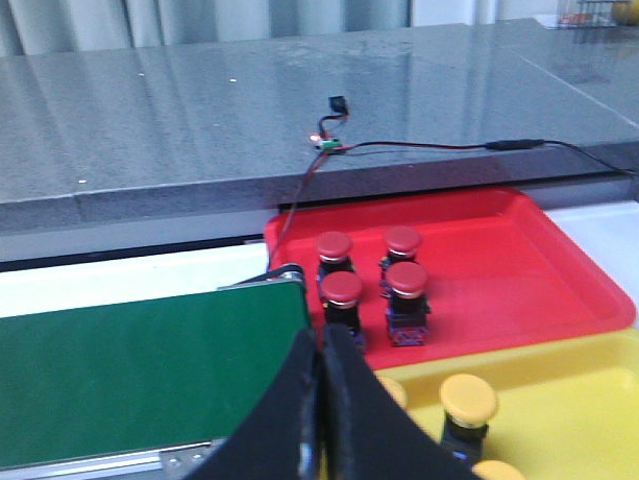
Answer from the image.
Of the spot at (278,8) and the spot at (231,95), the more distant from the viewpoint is the spot at (278,8).
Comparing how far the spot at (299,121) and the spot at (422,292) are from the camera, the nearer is the spot at (422,292).
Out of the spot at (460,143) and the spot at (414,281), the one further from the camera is the spot at (460,143).
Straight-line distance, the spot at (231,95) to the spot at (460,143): 0.367 m.
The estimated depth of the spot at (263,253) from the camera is 0.621 m.
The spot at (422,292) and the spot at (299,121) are 0.343 m apart.
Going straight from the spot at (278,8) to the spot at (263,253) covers 0.710 m.
